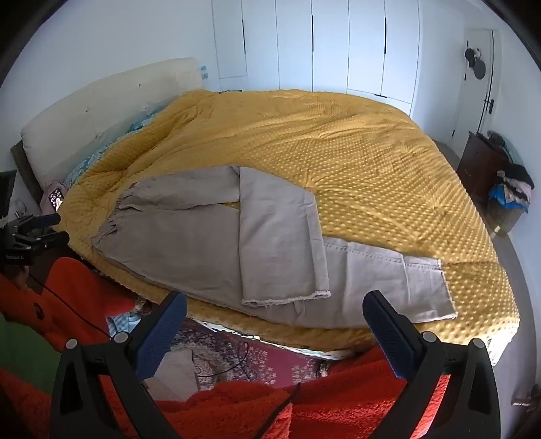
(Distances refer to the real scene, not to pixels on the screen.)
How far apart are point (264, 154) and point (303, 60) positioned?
180.4cm

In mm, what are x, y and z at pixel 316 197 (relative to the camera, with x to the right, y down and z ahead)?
(117, -83, 527)

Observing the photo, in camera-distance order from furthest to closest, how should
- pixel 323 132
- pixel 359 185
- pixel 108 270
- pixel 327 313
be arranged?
1. pixel 323 132
2. pixel 359 185
3. pixel 108 270
4. pixel 327 313

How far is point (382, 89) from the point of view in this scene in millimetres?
1660

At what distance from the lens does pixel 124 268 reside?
39.3 centimetres

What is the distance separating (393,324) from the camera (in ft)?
0.26

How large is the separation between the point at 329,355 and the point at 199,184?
54.1 cm

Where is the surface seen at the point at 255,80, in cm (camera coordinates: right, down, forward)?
(-18.7, -166.3, 187.6)

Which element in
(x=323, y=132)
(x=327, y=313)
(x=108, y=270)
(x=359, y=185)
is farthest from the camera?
(x=323, y=132)

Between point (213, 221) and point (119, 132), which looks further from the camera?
point (119, 132)

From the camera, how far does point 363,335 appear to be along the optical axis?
0.890 feet

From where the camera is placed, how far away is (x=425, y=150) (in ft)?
2.34

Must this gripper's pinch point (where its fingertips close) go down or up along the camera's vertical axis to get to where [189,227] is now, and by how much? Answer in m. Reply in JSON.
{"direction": "up", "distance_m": 0.041}

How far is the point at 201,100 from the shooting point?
1300 millimetres

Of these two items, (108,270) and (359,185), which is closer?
(108,270)

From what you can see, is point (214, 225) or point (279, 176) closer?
point (214, 225)

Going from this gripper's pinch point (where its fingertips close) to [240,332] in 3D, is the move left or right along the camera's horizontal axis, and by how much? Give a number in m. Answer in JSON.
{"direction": "left", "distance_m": 0.055}

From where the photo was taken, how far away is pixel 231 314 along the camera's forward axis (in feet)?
1.08

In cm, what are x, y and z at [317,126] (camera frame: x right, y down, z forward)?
(21.1, -47.7, 86.8)

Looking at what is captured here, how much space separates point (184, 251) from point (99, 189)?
60.8 cm

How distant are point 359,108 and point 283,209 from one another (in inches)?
42.98

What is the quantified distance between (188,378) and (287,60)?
8.585ft

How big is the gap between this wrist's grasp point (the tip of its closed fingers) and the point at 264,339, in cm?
22.4

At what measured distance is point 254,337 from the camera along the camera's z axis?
0.31m

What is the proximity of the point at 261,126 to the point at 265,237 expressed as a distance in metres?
0.70

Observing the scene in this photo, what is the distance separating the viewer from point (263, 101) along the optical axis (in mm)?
1293

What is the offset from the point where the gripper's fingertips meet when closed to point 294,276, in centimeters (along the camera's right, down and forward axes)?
(3.8, 4.6, 22.1)
